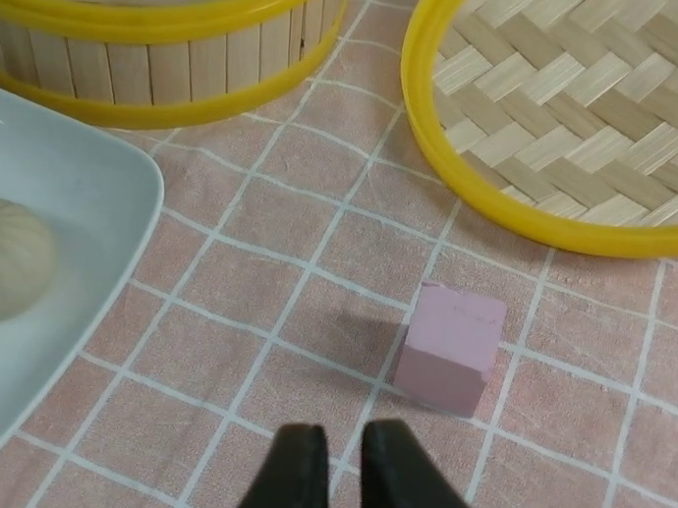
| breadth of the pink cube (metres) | 0.034 |
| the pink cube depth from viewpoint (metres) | 0.340 |
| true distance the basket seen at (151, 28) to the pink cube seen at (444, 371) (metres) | 0.203 |
